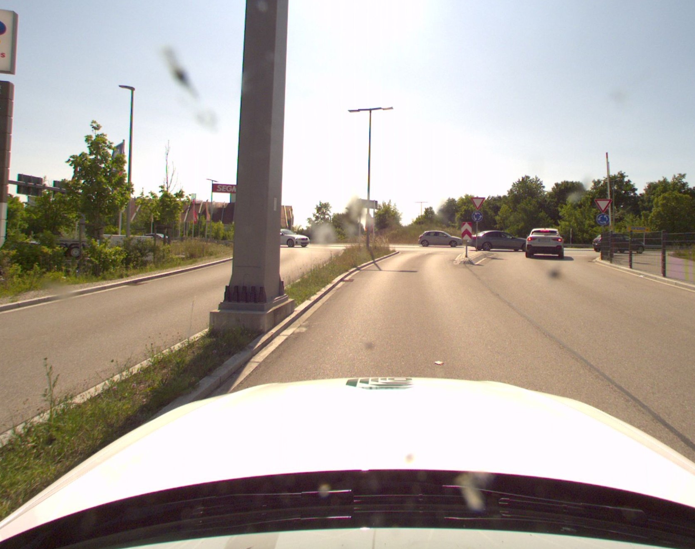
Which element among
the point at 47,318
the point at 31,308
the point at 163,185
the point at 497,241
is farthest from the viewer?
the point at 497,241

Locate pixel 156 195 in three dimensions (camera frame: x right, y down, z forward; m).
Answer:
(-8.93, -3.73, 19.36)

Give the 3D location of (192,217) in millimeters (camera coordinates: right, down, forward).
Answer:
(-25186, -9472, 67503)

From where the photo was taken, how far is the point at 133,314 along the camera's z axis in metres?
7.32

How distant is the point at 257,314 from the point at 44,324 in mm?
3382

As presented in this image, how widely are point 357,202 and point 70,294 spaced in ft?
53.1

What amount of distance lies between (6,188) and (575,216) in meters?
65.3

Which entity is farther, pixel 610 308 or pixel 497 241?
pixel 497 241

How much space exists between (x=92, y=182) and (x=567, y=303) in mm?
15397

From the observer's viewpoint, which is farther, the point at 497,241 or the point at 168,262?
the point at 497,241

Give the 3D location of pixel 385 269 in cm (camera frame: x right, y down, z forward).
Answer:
(142, -23, 1467)

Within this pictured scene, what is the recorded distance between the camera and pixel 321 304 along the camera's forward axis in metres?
8.13

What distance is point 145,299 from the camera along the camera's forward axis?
868 cm

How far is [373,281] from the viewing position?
11.3 meters

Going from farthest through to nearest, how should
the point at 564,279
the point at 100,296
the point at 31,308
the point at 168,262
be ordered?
1. the point at 168,262
2. the point at 564,279
3. the point at 100,296
4. the point at 31,308

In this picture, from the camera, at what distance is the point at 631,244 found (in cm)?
1338

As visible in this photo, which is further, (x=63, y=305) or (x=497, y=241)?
(x=497, y=241)

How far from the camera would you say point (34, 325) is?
6.45 m

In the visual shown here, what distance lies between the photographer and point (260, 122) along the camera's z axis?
6023 millimetres

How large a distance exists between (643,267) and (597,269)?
106 inches

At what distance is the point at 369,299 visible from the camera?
8456 mm

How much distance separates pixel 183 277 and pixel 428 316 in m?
8.51

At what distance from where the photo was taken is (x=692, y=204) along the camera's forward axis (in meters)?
54.0
